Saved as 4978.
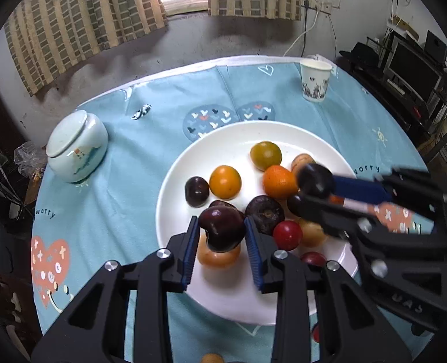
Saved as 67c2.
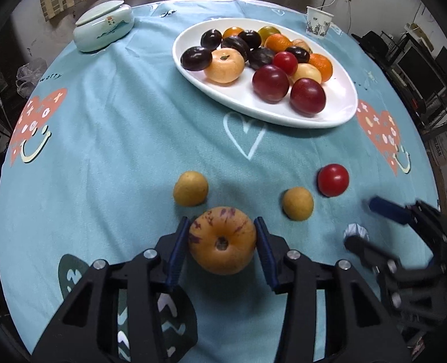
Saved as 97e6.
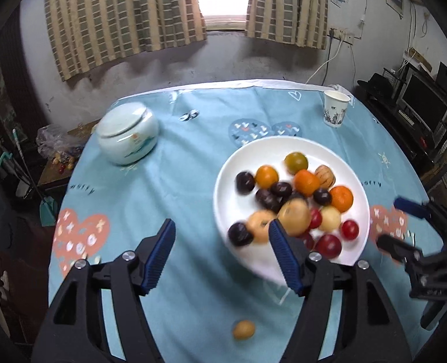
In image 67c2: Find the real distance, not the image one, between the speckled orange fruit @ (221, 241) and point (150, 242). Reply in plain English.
The direct distance between the speckled orange fruit @ (221, 241) and point (150, 242) works out to 5.9 cm.
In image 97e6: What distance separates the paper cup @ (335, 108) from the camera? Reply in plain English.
The z-distance from the camera to the paper cup @ (335, 108) is 33.6 cm.
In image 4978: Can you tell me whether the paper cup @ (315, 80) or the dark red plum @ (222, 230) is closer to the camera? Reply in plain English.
Between the dark red plum @ (222, 230) and the paper cup @ (315, 80), the nearer to the camera turns out to be the dark red plum.
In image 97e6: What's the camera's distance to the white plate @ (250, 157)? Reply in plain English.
The white plate @ (250, 157) appears at a camera distance of 29.1 cm.
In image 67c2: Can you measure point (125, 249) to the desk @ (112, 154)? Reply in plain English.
The distance from point (125, 249) to the desk @ (112, 154) is 8.6 cm.
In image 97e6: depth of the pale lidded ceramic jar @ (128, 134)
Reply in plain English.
The estimated depth of the pale lidded ceramic jar @ (128, 134) from the camera is 26.9 cm.
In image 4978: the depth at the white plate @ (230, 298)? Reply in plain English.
The distance between the lens and the white plate @ (230, 298) is 14.9 cm.
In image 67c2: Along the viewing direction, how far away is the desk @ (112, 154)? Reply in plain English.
Relative to the camera, the desk @ (112, 154) sits at a depth of 14.0 cm.
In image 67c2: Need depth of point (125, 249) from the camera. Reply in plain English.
The distance between the lens and point (125, 249) is 11.6 cm.
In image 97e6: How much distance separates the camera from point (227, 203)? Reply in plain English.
The camera sees point (227, 203) at a depth of 24.8 cm.
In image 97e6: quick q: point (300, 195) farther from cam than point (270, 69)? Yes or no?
No
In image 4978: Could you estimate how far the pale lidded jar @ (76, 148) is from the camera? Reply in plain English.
The depth of the pale lidded jar @ (76, 148) is 20.0 cm.
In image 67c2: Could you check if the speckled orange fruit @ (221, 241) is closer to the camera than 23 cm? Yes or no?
Yes
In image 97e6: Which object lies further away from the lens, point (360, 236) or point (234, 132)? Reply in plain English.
Between point (234, 132) and point (360, 236), the one that lies farther from the camera is point (234, 132).
